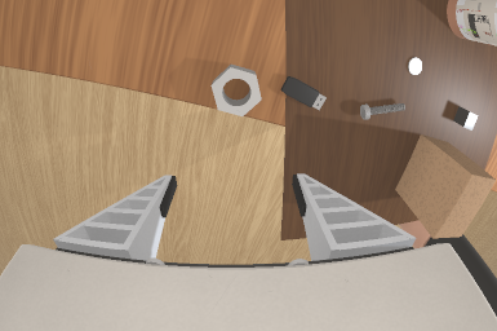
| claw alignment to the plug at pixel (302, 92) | Right: 2.3 in, then up: 0.1 in |
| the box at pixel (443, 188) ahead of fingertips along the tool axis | 3.0 in |
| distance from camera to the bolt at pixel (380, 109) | 9.3 in |
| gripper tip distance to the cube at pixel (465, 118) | 11.8 in |
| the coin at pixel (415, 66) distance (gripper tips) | 9.3 in |
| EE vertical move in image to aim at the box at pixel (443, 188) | Down |
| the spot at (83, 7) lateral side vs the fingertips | Left |
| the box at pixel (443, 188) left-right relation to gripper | Right |
